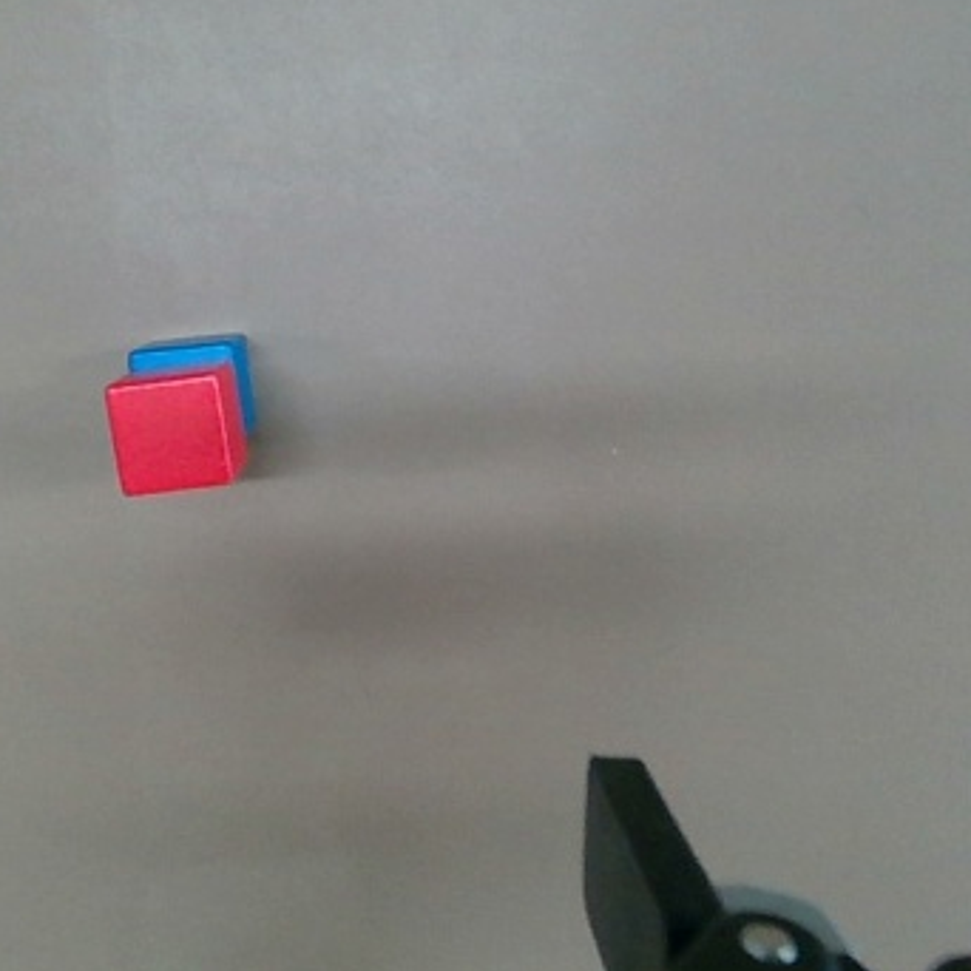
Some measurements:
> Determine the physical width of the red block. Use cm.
5.5 centimetres
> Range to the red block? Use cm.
46.4 centimetres
